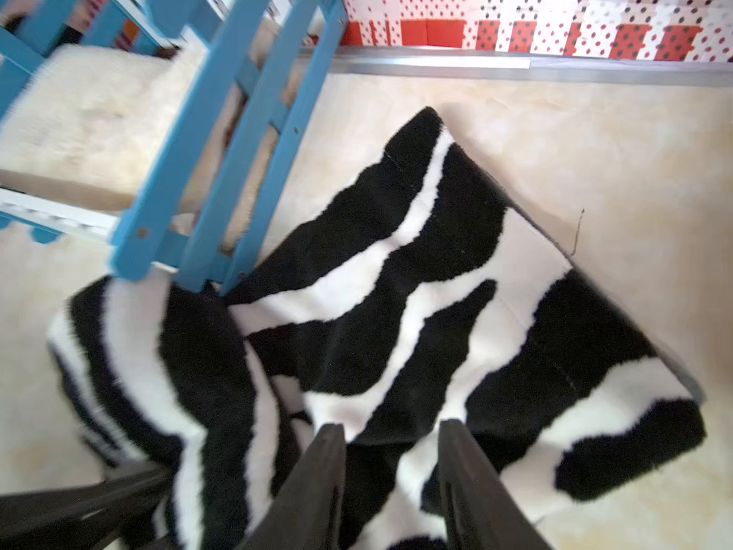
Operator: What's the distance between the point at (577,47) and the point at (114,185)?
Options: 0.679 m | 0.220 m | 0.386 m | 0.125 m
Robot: 0.386 m
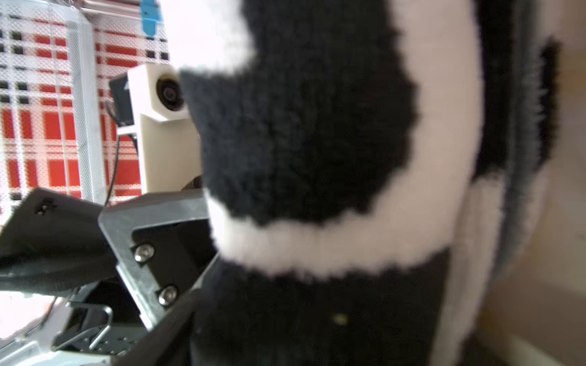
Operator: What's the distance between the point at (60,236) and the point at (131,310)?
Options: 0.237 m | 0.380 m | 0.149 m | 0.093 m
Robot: 0.093 m
